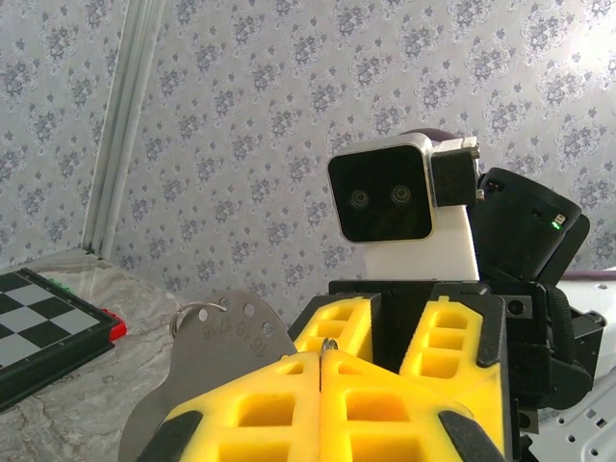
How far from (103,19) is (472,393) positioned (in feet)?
2.55

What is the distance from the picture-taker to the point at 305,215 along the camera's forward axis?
0.70 metres

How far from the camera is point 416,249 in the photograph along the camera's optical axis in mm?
165

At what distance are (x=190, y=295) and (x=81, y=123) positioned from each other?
38.2cm

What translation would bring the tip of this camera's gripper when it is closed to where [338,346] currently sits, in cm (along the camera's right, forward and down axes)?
(0.7, 3.2, 0.3)

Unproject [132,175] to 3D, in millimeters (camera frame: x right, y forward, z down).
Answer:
(-368, 766, -114)

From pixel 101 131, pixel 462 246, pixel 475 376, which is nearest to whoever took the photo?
pixel 475 376

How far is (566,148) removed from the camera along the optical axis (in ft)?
1.94

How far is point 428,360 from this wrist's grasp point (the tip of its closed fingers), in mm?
37

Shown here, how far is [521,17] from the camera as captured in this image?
0.57m

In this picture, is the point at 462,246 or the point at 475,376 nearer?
the point at 475,376

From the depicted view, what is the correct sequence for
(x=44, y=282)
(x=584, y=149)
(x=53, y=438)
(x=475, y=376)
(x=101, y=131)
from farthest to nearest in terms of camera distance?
1. (x=101, y=131)
2. (x=584, y=149)
3. (x=44, y=282)
4. (x=53, y=438)
5. (x=475, y=376)

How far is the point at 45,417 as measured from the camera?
0.39m

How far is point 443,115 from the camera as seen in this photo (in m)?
0.62

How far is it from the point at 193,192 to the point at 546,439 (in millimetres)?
659

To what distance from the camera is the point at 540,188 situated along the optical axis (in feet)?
0.67

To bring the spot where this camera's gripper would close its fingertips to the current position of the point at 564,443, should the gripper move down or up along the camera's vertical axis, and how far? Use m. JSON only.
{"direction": "down", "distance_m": 0.160}

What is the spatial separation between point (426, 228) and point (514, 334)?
0.183 ft

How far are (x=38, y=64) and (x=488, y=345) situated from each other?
698 millimetres

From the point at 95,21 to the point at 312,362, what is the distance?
0.75 meters

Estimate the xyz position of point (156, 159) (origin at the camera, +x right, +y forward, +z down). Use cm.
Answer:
(-31.1, 74.8, -14.4)

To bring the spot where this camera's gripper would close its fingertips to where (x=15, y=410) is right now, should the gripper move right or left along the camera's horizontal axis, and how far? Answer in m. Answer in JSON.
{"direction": "left", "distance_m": 0.310}

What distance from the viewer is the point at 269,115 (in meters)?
0.68

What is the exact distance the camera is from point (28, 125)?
0.58 m

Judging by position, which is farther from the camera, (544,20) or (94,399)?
(544,20)

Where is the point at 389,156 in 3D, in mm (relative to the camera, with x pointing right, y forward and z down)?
(31, 153, -30)

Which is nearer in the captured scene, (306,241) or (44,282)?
(44,282)
